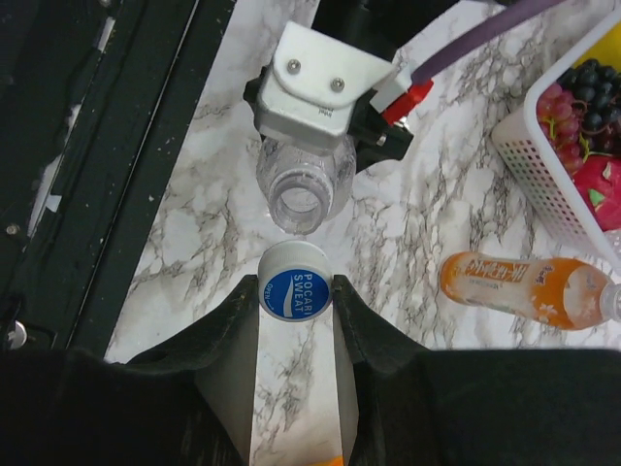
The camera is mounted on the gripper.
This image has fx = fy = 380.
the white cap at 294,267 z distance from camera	14 cm
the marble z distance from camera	49 cm
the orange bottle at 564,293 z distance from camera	31 cm
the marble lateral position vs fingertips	right: 18 cm
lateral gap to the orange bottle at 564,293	right: 22 cm
